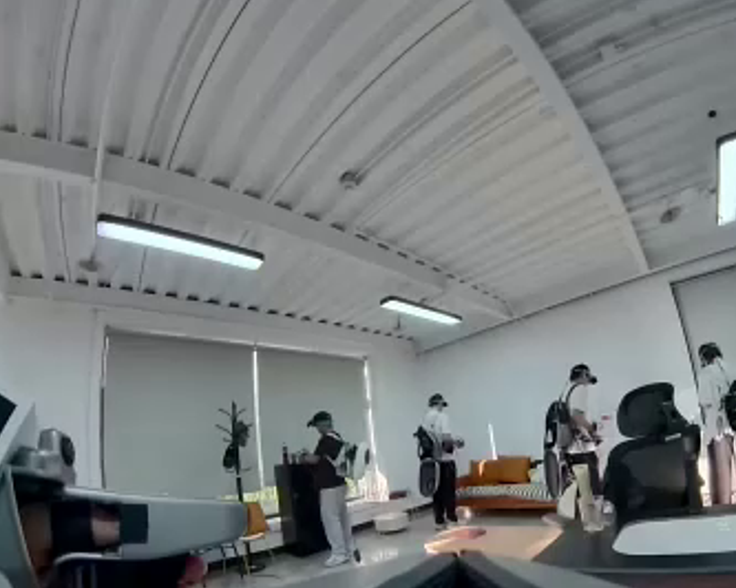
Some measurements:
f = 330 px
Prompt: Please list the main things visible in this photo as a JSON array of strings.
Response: ["people wearing caps", "backpacks", "sofa", "office chair", "coat stand", "window blinds", "ceiling lights", "dark cabinet"]

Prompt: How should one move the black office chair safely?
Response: Grip it firmly by the backrest or armrests and push it slowly, keeping clear of the people nearby.

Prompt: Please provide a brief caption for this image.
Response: People wearing caps in a bright room

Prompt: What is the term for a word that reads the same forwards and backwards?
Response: A palindrome

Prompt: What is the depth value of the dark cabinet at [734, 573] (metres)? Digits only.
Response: 0.21

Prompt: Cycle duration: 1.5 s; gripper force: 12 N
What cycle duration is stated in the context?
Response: The stated cycle duration is 1.5 s.

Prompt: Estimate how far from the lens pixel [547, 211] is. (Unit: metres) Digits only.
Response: 2.63

